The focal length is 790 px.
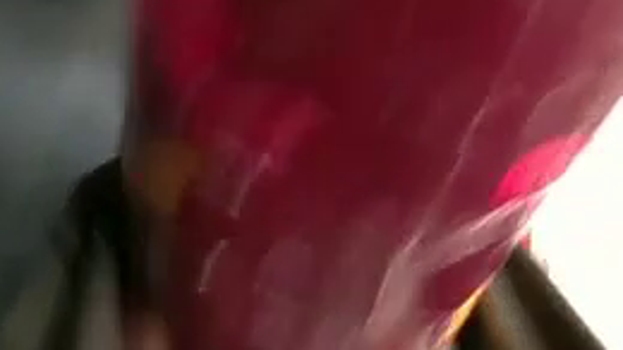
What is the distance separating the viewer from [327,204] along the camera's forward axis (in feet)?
0.260

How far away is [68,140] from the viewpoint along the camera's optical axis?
0.210m

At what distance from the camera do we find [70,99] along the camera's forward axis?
22.0 cm

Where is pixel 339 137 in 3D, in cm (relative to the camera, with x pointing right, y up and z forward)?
(0.2, 0.3, 7.3)

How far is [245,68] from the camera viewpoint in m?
0.072

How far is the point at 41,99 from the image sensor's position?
0.710ft

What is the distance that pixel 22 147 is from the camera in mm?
203

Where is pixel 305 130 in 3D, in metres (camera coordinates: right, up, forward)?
(-0.001, 0.004, 0.074)

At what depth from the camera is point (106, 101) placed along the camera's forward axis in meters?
0.225

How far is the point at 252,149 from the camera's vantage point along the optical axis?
0.077m

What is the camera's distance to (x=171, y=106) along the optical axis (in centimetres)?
7.9
